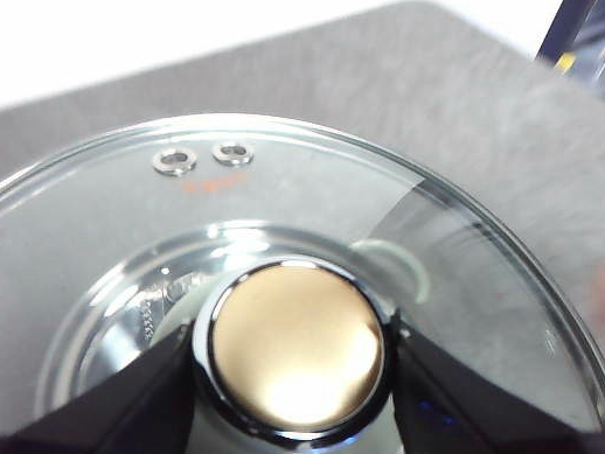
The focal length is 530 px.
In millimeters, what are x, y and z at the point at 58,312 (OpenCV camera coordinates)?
(-96, 34, 208)

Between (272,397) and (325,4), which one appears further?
(325,4)

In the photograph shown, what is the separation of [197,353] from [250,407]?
0.021 m

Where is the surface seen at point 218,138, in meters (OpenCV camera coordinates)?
(-0.038, -0.040, 0.239)

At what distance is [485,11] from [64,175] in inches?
50.81

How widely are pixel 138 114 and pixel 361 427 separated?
2.157 feet

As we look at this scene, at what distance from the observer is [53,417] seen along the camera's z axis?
8.4 centimetres

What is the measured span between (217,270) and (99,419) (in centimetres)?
13.3

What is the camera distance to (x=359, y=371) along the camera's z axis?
0.103 meters

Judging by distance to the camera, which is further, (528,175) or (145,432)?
(528,175)

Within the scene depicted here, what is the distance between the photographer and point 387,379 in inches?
4.43

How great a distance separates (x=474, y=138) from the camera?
743 mm

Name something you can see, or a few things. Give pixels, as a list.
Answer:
- lid [85,238]

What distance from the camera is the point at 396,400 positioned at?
0.112 metres

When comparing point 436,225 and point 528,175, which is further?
point 528,175

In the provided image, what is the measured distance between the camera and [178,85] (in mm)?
745

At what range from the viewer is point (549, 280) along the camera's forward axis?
0.182 meters

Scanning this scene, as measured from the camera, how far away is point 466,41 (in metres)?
0.936
